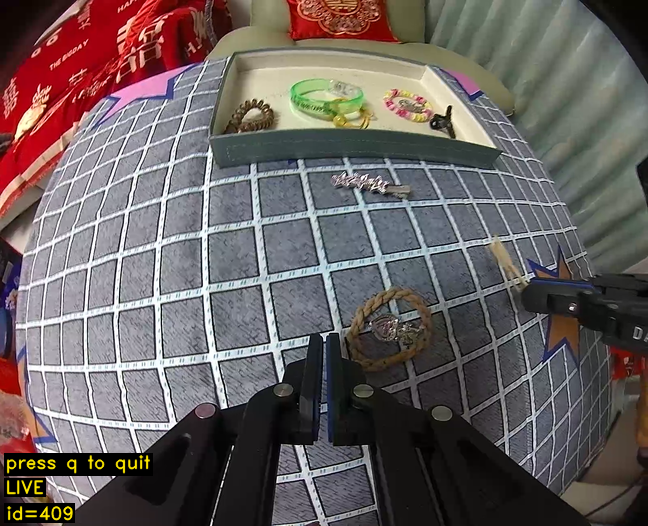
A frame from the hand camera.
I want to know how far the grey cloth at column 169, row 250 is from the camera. 14.9 centimeters
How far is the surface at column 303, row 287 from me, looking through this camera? 15.4 centimeters
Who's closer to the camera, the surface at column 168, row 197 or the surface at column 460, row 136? The surface at column 168, row 197
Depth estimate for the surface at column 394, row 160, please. 20.4 centimeters
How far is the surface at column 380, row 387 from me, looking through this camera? 13.9 centimeters
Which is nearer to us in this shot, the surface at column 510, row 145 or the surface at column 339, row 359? The surface at column 339, row 359
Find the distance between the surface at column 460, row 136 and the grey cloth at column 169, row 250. 32.6 centimeters
